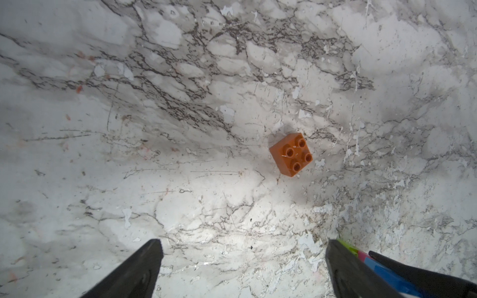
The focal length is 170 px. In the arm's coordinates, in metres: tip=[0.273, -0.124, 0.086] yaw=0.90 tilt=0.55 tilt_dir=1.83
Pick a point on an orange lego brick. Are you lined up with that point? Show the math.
Orange lego brick: pixel (290, 151)
Where the gripper would land: (215, 203)
Offset right in the image ≈ 0.070 m
Offset up in the image ≈ 0.048 m
Image right, in the arm's axes = (cos(yaw), sin(yaw)) = (cos(0.90), sin(0.90)) = (0.622, 0.783)
Image up, in the arm's axes = (-sin(yaw), cos(yaw)) = (-0.783, 0.622)
Move = offset right × image right + offset up × image up = 0.070 × (0.622, 0.783) + 0.048 × (-0.783, 0.622) = (0.006, 0.085) m
Target = tip + move = (0.273, -0.124) + (0.006, 0.085) = (0.279, -0.039) m
Distance to move = √(0.006² + 0.085²) = 0.085 m
Lined up (within 0.02 m)? 0.085 ≥ 0.02, so no
